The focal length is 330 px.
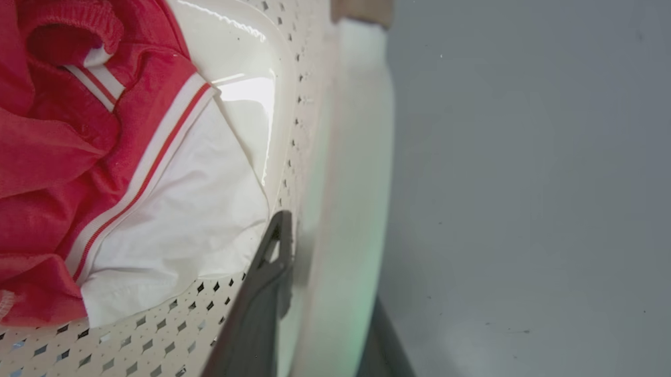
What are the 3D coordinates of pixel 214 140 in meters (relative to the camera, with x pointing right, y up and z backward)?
(-0.078, 0.031, -0.208)

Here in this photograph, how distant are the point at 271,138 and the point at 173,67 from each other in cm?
7.3

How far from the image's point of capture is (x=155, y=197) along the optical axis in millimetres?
199

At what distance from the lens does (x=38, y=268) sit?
0.166 meters

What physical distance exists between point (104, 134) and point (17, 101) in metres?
0.044

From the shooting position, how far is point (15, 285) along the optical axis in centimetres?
15.7

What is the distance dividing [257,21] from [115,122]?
0.106 m

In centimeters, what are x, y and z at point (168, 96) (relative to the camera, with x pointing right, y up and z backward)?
(-10.2, 5.6, -19.3)

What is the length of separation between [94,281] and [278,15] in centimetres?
19.1

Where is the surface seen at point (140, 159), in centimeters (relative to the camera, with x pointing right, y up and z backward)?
(-11.9, 1.8, -19.1)

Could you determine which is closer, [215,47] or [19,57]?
[19,57]

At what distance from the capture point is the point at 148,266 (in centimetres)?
19.6

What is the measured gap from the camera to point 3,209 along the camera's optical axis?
0.519 feet

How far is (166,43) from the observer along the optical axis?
0.639 feet

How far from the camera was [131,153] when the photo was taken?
190 millimetres

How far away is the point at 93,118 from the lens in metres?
0.184

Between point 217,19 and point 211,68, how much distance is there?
0.097 feet

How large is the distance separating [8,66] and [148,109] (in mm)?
68

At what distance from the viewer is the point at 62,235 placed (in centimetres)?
17.8
